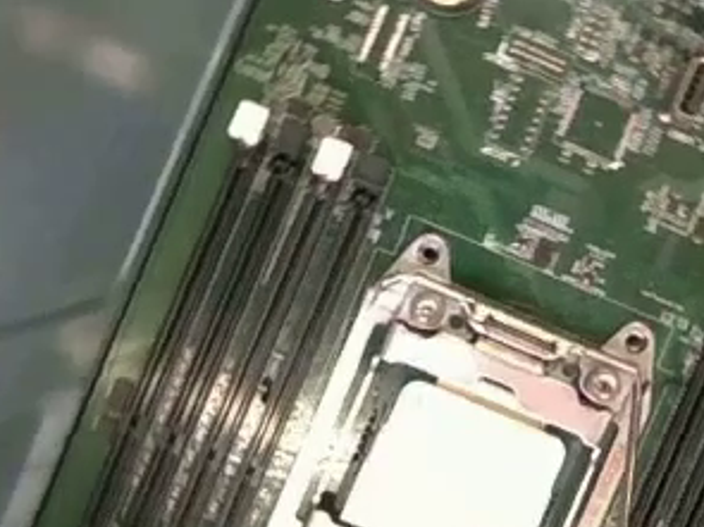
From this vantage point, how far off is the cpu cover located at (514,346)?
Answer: Approx. 22.7 centimetres.
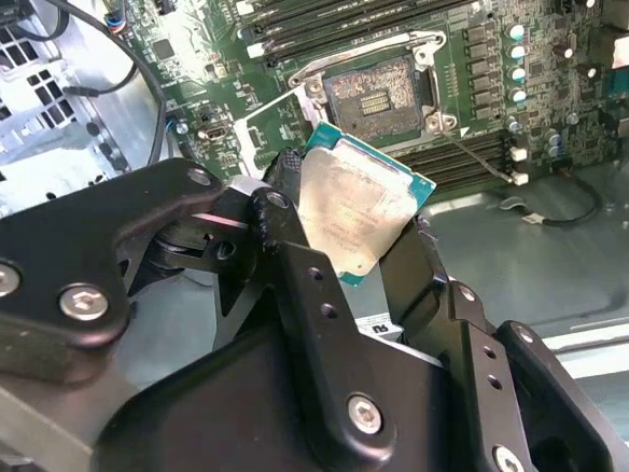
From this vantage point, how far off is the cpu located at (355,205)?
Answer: Approx. 14.4 centimetres.
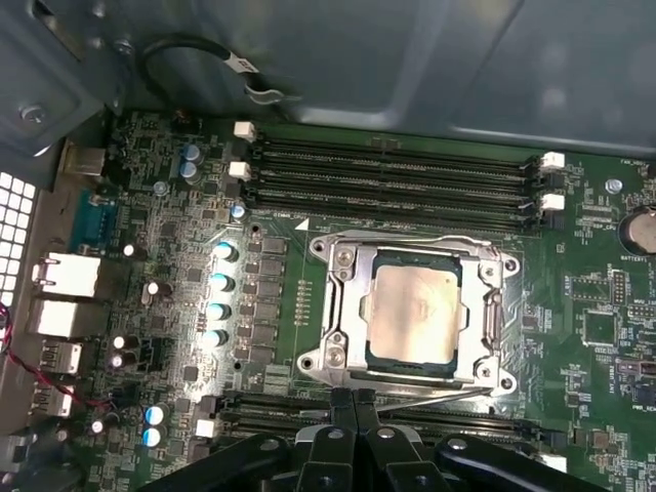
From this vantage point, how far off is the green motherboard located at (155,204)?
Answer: Approx. 20.2 centimetres.
